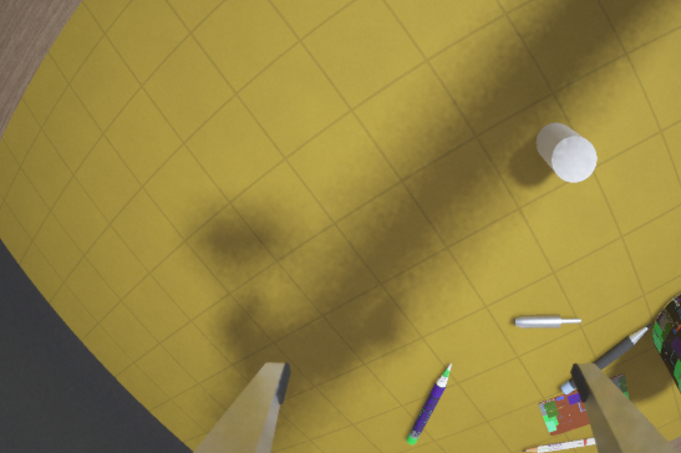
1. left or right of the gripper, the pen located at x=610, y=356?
Right
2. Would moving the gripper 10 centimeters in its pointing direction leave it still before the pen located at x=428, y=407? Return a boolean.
True
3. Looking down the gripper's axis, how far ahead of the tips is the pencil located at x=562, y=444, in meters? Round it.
0.15 meters
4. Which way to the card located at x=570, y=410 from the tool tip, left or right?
Right
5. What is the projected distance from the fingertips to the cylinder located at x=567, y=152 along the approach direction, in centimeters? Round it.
14 centimeters
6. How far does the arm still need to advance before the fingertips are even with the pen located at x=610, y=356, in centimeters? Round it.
15 centimeters
